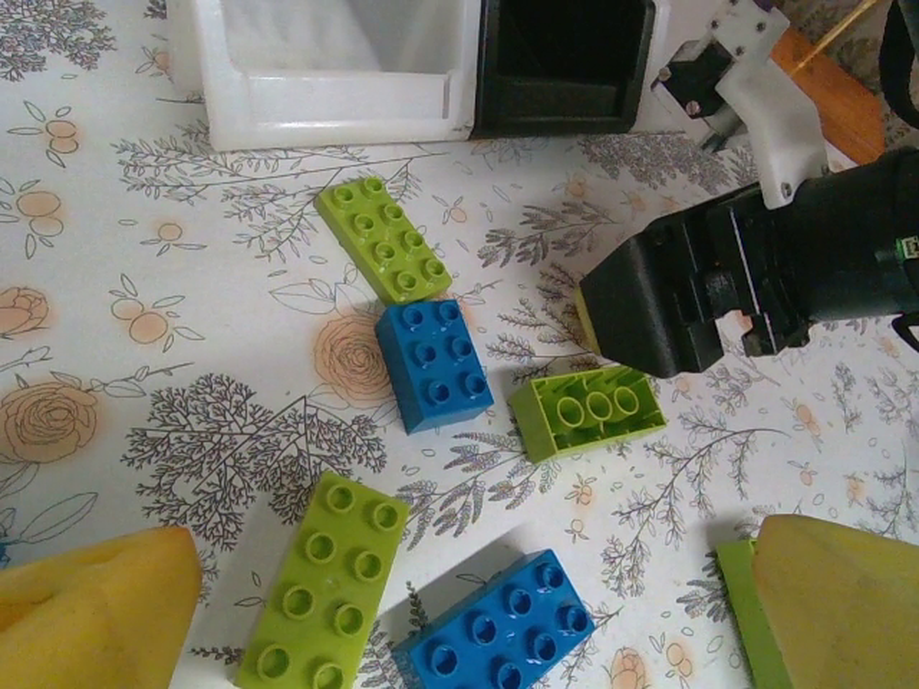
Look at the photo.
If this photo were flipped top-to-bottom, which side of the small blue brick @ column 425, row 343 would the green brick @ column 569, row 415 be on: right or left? Right.
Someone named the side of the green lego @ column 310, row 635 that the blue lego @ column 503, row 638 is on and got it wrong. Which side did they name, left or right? Left.
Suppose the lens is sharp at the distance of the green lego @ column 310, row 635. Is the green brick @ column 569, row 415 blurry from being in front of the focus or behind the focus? Behind the focus.
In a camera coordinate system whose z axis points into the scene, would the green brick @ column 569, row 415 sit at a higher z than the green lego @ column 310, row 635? Yes.
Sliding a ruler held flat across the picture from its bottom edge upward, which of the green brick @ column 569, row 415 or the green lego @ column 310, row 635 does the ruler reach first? The green lego.
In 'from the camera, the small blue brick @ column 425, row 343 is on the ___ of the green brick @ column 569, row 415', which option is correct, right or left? Left.
